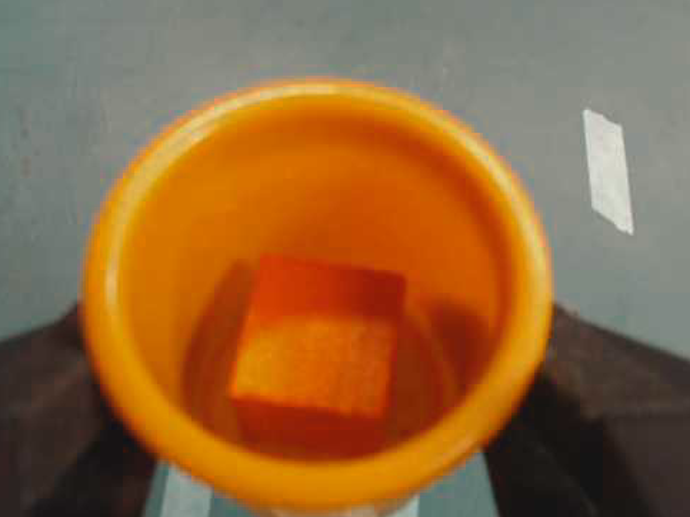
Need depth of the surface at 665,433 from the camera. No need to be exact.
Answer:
83 mm.
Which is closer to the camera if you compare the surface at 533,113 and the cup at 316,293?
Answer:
The cup at 316,293.
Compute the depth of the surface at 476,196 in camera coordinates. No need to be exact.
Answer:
123 mm.
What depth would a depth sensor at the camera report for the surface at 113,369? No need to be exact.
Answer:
101 mm.
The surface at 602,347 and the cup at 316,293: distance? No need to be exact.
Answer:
43 mm.
